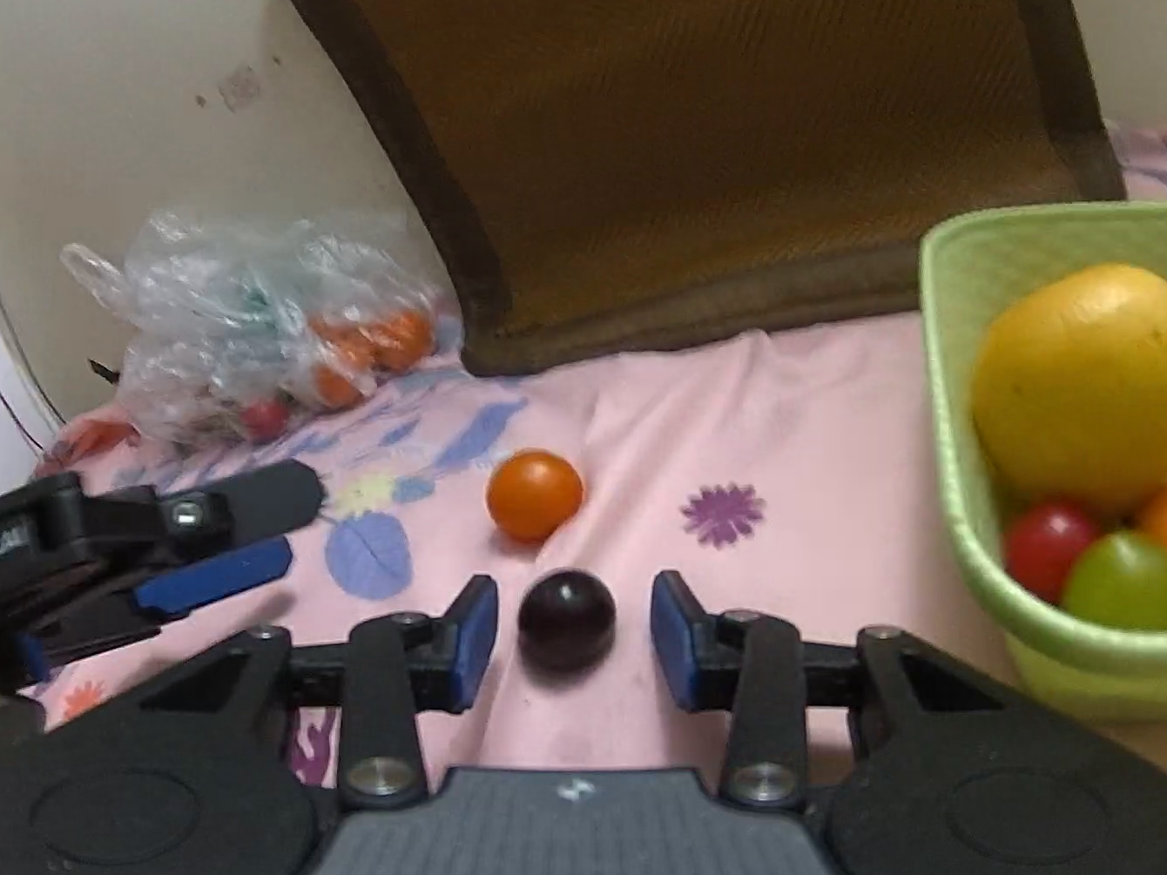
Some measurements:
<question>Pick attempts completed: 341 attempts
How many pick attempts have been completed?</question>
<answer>341 attempts</answer>
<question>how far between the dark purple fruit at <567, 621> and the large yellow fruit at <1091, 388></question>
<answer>13.3 cm</answer>
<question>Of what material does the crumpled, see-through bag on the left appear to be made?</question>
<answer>The bag appears to be made of thin, transparent plastic.</answer>
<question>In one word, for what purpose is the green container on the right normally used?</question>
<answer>Storage</answer>
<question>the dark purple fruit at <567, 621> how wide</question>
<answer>2.4 cm</answer>
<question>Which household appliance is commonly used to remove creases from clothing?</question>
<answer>An iron</answer>
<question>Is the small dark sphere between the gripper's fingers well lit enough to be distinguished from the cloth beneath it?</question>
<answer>Yes, clearly distinguishable</answer>
